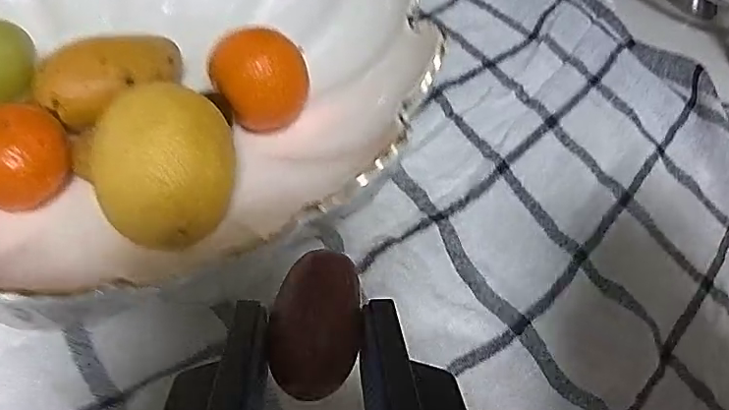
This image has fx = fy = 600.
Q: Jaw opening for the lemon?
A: 2 in
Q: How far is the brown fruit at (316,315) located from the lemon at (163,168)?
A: 4 in
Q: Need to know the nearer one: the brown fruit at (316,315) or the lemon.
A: the brown fruit
